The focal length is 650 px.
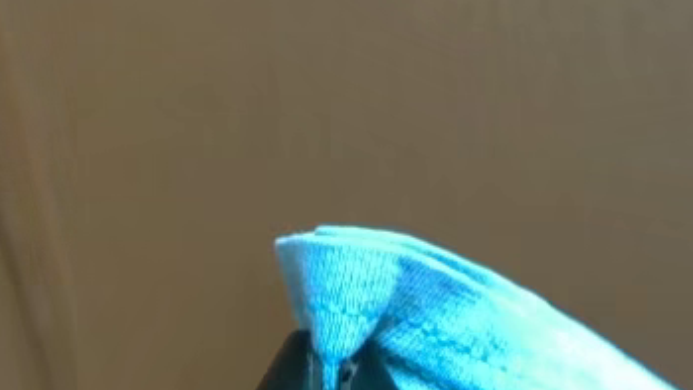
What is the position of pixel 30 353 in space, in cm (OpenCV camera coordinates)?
(-31.4, 15.6, 64.5)

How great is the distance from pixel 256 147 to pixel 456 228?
136 mm

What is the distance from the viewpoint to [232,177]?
433 mm

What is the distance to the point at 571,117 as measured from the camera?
1.105ft

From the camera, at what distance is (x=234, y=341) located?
52.9 cm

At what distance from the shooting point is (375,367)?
8.3cm

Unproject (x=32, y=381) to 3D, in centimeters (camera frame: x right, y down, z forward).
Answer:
(-32.3, 19.0, 66.9)

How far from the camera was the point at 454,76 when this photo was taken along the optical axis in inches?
13.51

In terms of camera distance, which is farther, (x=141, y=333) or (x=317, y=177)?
(x=141, y=333)

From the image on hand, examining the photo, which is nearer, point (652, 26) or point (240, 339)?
point (652, 26)

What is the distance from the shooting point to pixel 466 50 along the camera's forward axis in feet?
1.09

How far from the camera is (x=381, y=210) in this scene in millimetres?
410

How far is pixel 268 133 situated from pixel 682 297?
0.865 feet

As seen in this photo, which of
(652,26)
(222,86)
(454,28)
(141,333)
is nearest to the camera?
(652,26)

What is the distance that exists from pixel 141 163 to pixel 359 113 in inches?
6.86

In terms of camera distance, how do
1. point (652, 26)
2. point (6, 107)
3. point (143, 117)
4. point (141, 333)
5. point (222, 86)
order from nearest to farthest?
point (652, 26), point (222, 86), point (143, 117), point (6, 107), point (141, 333)

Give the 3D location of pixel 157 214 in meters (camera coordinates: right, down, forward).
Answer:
(-0.141, 0.014, 0.477)

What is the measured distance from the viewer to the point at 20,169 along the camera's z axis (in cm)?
50.1

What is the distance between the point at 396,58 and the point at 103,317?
0.37 metres

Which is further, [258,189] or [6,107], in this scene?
[6,107]

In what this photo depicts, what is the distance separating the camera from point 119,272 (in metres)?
0.53

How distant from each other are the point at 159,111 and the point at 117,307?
0.21m

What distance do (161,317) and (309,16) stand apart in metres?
0.31
